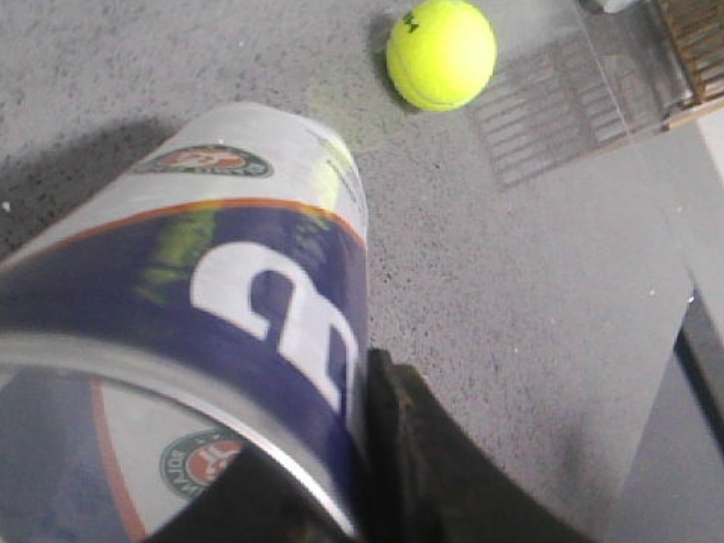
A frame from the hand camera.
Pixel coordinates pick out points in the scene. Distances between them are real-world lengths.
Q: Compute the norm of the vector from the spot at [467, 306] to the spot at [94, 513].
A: 32.3 centimetres
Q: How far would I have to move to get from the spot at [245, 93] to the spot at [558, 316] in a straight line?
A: 31.6 centimetres
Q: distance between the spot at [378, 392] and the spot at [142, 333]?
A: 3.9 centimetres
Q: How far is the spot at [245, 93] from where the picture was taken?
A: 34.0 centimetres
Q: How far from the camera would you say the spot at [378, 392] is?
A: 11.3 centimetres
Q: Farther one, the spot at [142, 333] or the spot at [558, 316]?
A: the spot at [558, 316]
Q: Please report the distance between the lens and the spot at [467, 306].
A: 44.8 centimetres
